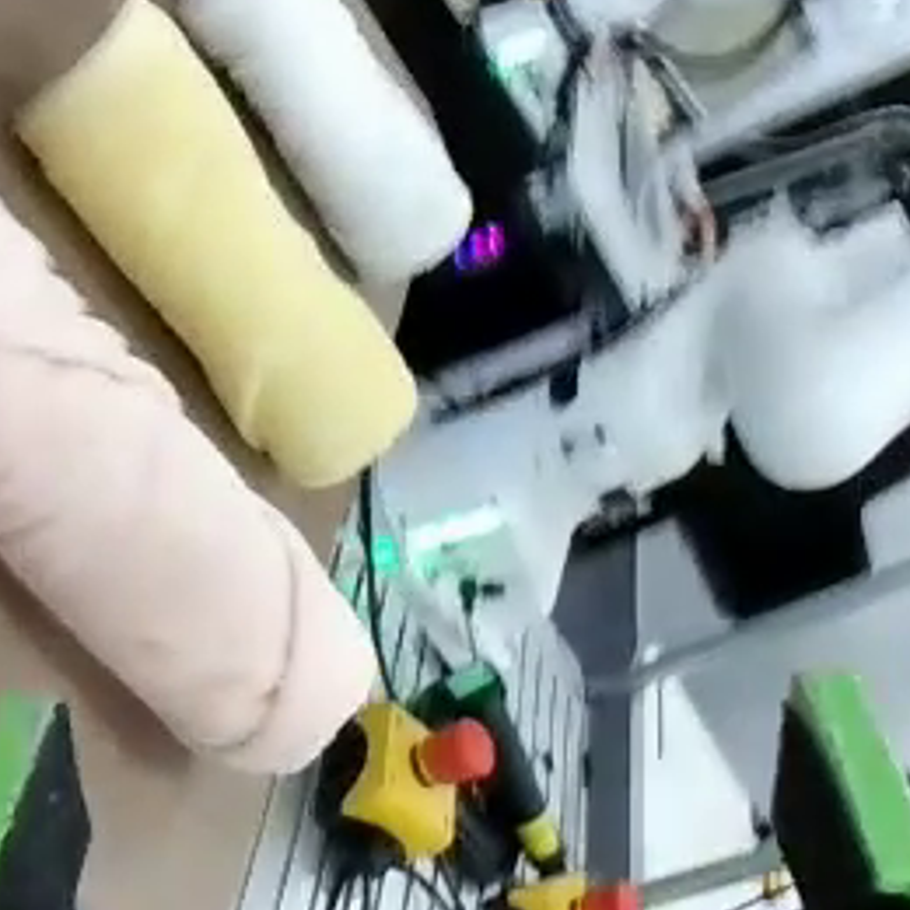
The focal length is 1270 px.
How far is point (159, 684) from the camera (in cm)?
39.5
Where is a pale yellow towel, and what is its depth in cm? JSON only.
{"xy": [138, 138], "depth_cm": 48.6}
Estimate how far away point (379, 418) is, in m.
0.55
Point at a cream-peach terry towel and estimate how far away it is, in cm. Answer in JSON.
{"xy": [68, 453], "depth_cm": 36.7}
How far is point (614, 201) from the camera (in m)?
2.19
